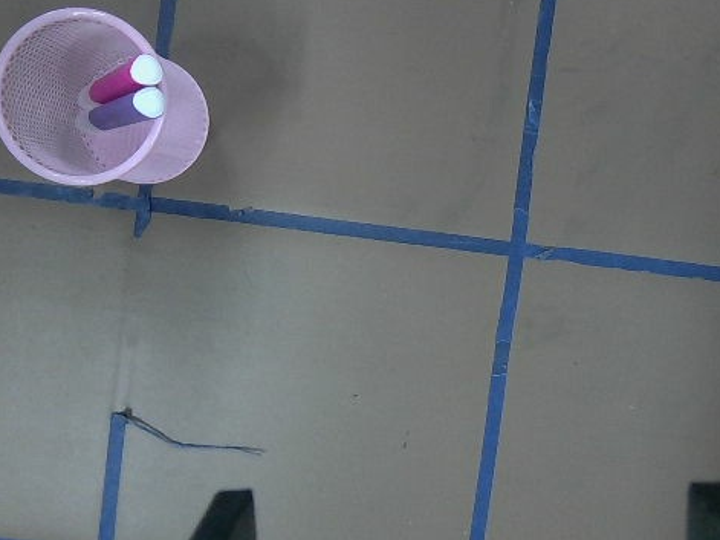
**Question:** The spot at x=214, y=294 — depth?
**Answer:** 0.478 m

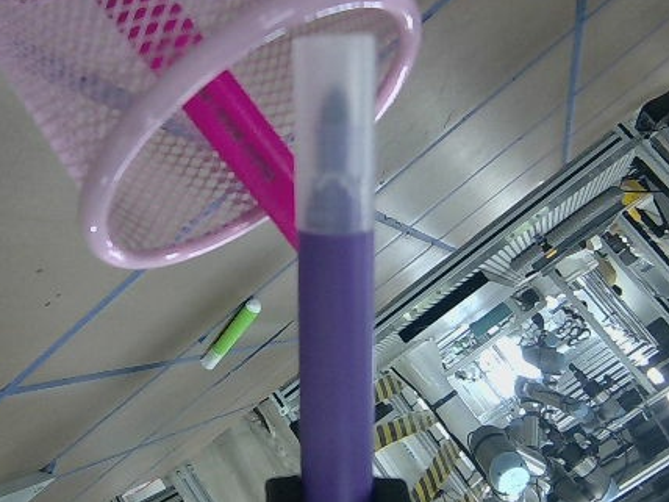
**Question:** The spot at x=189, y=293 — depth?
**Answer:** 0.561 m

